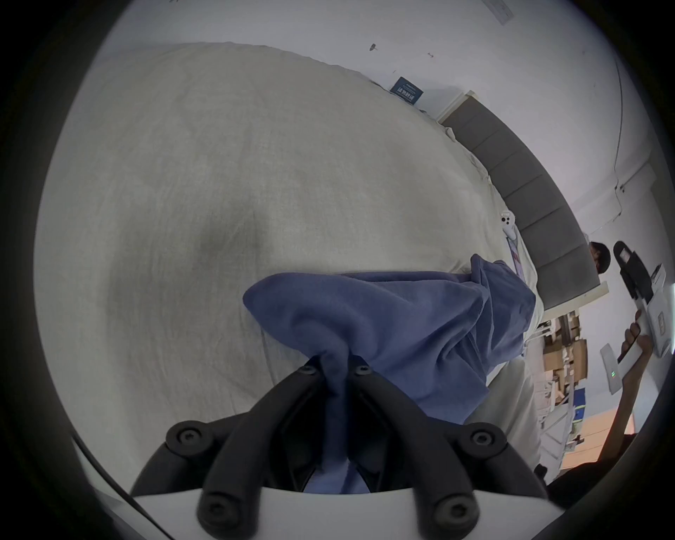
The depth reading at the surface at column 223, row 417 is 81 millimeters.
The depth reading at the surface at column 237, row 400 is 89 millimeters.
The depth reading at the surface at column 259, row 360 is 105 millimeters.
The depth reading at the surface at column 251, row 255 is 125 millimeters.
